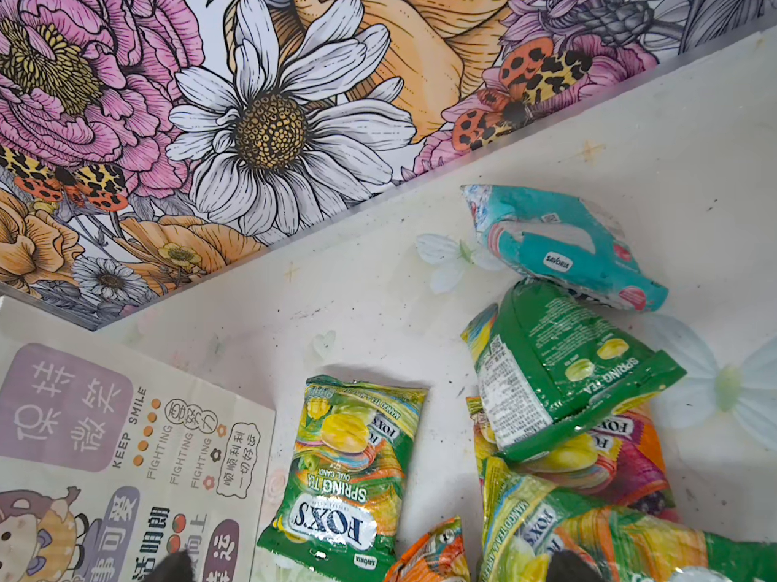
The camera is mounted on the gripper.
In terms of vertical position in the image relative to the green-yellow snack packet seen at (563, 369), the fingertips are further down.
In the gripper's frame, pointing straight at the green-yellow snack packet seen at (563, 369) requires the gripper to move down.
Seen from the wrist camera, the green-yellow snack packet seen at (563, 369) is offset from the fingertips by 13 centimeters right.
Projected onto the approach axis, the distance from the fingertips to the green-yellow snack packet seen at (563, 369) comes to 17 centimeters.
